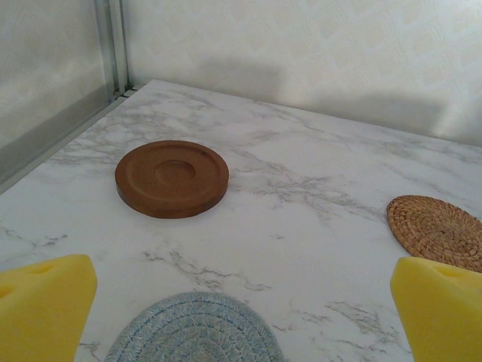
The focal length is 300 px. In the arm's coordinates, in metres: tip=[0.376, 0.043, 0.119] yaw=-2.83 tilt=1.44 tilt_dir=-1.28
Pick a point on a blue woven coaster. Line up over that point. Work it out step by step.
Blue woven coaster: pixel (196, 329)
Going straight down, the gripper lands: below the picture
Offset right in the picture ≈ -0.015 m
Offset up in the picture ≈ 0.031 m
Picture right, in the arm's axes = (cos(yaw), sin(yaw)) = (cos(-2.83), sin(-2.83)) = (-0.952, -0.307)
Picture up, in the arm's axes = (-sin(yaw), cos(yaw)) = (0.307, -0.952)
Move = offset right × picture right + offset up × picture up = -0.015 × (-0.952, -0.307) + 0.031 × (0.307, -0.952) = (0.024, -0.025) m
New position = tip + move = (0.376, 0.043) + (0.024, -0.025) = (0.400, 0.018) m
Length of the move = √(0.024² + (-0.025)²) = 0.035 m
Lined up to begin with (within 0.02 m)? 0.035 ≥ 0.02, so no
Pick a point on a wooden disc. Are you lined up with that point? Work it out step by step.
Wooden disc: pixel (172, 179)
Going straight down, the gripper lands: below the picture
Offset right in the picture ≈ -0.058 m
Offset up in the picture ≈ 0.169 m
Picture right, in the arm's axes = (cos(yaw), sin(yaw)) = (cos(-2.83), sin(-2.83)) = (-0.952, -0.307)
Picture up, in the arm's axes = (-sin(yaw), cos(yaw)) = (0.307, -0.952)
Move = offset right × picture right + offset up × picture up = -0.058 × (-0.952, -0.307) + 0.169 × (0.307, -0.952) = (0.107, -0.143) m
New position = tip + move = (0.376, 0.043) + (0.107, -0.143) = (0.483, -0.100) m
Length of the move = √(0.107² + (-0.143)²) = 0.179 m
Lined up (within 0.02 m)? 0.179 ≥ 0.02, so no
